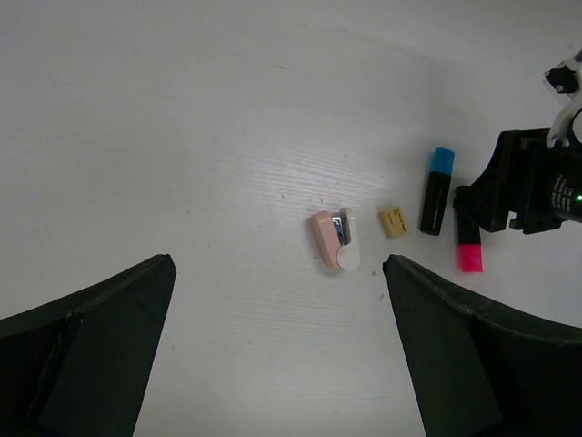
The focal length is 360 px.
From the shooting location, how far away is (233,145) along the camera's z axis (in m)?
0.370

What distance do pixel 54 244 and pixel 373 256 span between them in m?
0.313

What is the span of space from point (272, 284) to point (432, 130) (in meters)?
0.274

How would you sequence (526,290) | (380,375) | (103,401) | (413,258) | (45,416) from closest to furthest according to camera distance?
(45,416) → (103,401) → (380,375) → (413,258) → (526,290)

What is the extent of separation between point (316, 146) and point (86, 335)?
0.336 m

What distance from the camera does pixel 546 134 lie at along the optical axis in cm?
32.0

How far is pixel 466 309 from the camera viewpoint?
8.6 centimetres

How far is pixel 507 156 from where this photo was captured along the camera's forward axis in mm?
331

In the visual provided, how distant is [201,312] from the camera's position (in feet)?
1.112

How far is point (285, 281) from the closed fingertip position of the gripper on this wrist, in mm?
220

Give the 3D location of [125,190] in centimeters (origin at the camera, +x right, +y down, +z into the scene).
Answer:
(-16.0, -3.1, 33.6)

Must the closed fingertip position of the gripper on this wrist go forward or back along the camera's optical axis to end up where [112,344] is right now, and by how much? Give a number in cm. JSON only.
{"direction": "back", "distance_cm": 5.0}

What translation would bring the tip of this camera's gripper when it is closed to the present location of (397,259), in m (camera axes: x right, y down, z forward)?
(0.047, -0.002, -0.010)

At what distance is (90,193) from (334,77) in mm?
288

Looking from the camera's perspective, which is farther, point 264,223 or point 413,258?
point 413,258

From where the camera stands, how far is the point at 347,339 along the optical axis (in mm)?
374

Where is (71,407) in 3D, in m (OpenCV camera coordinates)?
(-0.052, 0.043, 0.082)

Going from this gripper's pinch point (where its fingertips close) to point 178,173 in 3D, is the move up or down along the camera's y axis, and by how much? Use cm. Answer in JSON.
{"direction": "up", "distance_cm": 6.6}

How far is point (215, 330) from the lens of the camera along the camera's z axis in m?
0.340

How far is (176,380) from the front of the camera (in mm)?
326

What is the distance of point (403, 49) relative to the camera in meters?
0.444

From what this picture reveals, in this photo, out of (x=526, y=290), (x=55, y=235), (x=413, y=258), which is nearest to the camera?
(x=55, y=235)

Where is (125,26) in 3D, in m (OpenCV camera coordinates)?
(-0.170, -0.199, 0.357)

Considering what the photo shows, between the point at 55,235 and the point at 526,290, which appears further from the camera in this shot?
the point at 526,290

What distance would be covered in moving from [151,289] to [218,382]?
24.5 cm

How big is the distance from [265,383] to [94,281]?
0.186m

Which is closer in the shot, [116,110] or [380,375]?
[116,110]
